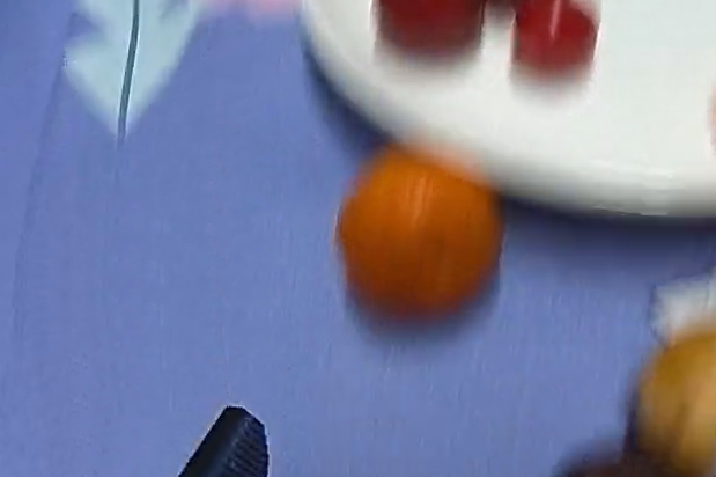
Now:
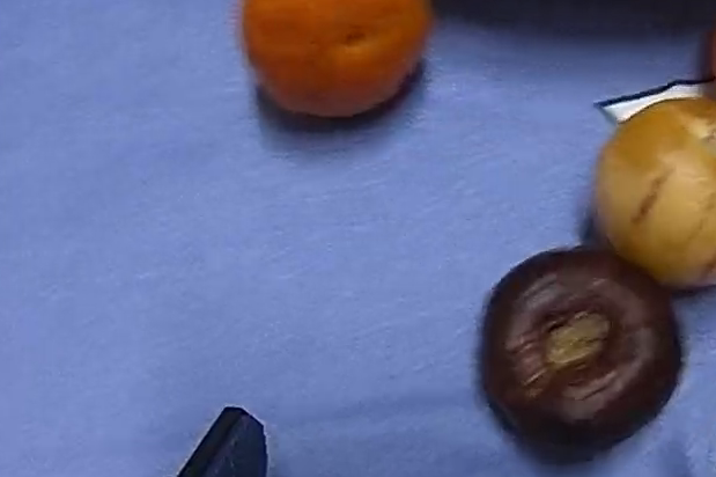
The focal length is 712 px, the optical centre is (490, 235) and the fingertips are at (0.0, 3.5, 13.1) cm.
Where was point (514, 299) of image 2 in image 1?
out of view
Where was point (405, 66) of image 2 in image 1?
[478, 275]
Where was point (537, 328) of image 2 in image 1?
out of view
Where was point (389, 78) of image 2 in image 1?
[464, 289]
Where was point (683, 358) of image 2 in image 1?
out of view
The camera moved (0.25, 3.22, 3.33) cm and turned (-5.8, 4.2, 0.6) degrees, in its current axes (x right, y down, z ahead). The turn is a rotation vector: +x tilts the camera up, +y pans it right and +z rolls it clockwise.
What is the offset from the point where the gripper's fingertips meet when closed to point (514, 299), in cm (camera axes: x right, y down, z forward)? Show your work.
Same point in image 1: out of view, so can't triangulate
Depth by eye ≈ 13.7 cm
Right of the camera = (x − centre x) × depth / focal length = (514 − 490) × 13.7 / 712 = 0.5 cm
Down from the camera = (y − centre y) × depth / focal length = (299 − 235) × 13.7 / 712 = 1.2 cm
Offset = (right, down, depth) − fingertips = (0.5, 1.2, 13.7) − (0.0, 3.5, 13.1) = (0.5, -2.3, 0.6) cm
Would closing now pinch that exact spot? no
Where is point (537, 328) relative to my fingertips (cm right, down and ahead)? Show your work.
Same point in image 1: out of view, so can't triangulate
Depth by eye ≈ 13.4 cm
Right of the camera = (x − centre x) × depth / focal length = (537 − 490) × 13.4 / 712 = 0.9 cm
Down from the camera = (y − centre y) × depth / focal length = (328 − 235) × 13.4 / 712 = 1.8 cm
Offset = (right, down, depth) − fingertips = (0.9, 1.8, 13.4) − (0.0, 3.5, 13.1) = (0.9, -1.7, 0.3) cm
Would closing now pinch that exact spot? maybe
